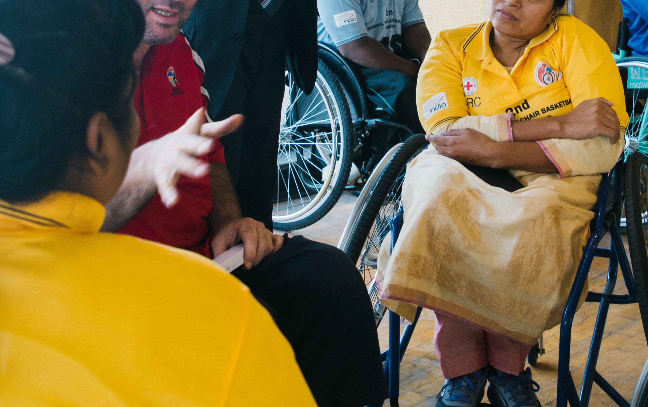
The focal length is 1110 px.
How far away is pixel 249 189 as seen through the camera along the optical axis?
8.40ft

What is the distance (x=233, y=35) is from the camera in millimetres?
2398

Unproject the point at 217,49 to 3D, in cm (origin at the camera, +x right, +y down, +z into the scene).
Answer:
(-22, -33, 239)

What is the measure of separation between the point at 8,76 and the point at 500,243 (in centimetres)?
134

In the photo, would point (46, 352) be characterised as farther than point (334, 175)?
No

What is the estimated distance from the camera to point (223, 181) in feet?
6.33

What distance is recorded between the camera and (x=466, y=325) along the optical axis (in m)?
2.18

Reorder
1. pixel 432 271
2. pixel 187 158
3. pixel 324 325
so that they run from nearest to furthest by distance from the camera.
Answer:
pixel 187 158 < pixel 324 325 < pixel 432 271

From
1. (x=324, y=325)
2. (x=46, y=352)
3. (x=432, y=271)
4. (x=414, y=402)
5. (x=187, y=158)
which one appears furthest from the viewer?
(x=414, y=402)

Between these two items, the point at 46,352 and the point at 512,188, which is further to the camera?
the point at 512,188

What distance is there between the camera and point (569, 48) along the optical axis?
2368mm

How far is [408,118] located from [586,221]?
1.81 metres

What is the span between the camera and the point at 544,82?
2.38 metres

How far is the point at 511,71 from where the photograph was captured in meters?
2.42

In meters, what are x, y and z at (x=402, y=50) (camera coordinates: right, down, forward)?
(0.29, -0.57, 4.13)

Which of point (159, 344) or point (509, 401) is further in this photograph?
point (509, 401)

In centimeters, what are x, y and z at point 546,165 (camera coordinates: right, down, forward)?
(46, -8, 226)

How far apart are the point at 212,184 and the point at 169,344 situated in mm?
1068

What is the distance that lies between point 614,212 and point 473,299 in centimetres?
36

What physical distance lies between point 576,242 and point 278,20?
0.85 meters

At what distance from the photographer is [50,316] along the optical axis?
84 cm

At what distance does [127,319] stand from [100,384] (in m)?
0.05

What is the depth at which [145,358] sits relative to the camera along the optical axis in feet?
2.78
